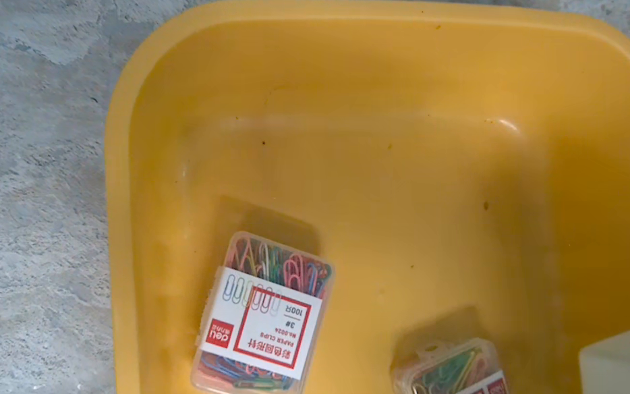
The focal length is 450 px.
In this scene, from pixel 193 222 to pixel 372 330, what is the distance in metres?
0.108

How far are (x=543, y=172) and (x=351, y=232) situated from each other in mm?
123

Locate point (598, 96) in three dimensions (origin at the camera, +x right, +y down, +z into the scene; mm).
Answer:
(140, -45, 237)

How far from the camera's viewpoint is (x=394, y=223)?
25.3 centimetres

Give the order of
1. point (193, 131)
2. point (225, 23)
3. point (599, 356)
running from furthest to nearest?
point (193, 131) > point (225, 23) > point (599, 356)

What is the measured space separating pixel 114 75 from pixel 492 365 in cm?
23.4

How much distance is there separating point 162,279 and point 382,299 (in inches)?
4.54

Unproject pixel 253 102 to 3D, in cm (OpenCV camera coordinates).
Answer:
(-3.1, -4.3, 23.4)

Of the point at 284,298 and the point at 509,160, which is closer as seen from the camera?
the point at 284,298

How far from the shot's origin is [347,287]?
0.789ft

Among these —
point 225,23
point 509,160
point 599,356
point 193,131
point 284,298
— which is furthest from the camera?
point 509,160

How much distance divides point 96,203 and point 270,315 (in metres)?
0.098

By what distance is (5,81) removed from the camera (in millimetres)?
210

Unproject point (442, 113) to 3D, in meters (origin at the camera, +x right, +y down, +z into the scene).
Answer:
(0.072, -0.042, 0.266)

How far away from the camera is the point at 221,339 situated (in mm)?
192

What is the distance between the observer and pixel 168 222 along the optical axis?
8.36 inches

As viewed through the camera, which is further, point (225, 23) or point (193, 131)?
point (193, 131)

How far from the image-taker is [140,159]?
0.170m

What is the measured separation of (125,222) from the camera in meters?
0.150

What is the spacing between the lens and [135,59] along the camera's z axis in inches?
6.30

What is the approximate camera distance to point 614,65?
0.222 metres

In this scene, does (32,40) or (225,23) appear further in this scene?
(32,40)

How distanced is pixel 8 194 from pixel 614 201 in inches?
11.69
